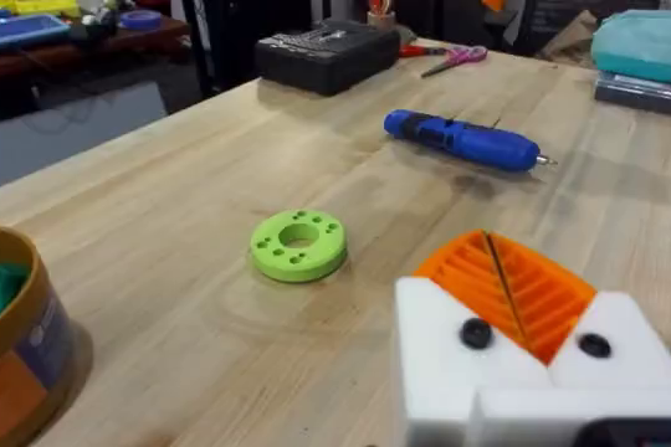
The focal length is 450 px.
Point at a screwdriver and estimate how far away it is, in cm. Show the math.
Position in the image: (464, 137)
Edge pixels: (462, 158), (470, 123)
Apparent size = √((470 − 462)² + (158 − 123)²) = 36 px
Real size ≈ 4.5 cm
Distance from the camera = focal length × real size / apparent size = 450 × 4.5 / 36 = 56.2 cm
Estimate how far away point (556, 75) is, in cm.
83.6
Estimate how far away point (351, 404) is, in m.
0.311
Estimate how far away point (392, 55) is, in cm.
84.7
